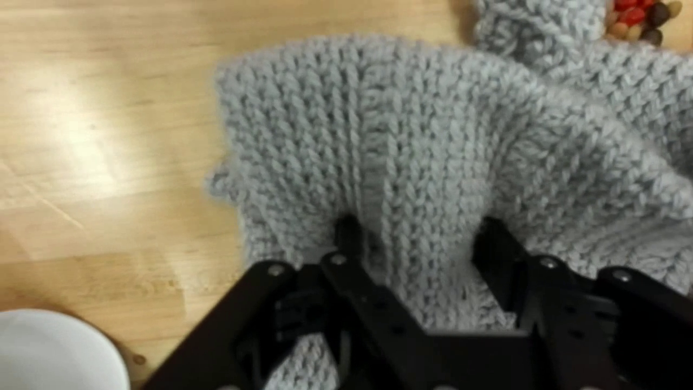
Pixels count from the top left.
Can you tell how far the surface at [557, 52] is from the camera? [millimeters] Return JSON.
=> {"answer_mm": 132}
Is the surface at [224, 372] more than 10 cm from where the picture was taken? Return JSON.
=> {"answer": false}
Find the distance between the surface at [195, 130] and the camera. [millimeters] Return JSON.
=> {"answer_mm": 155}
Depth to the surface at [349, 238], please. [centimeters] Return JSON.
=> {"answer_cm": 14.0}
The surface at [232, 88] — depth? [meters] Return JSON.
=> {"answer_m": 0.132}
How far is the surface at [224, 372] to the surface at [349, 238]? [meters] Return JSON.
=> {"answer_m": 0.069}
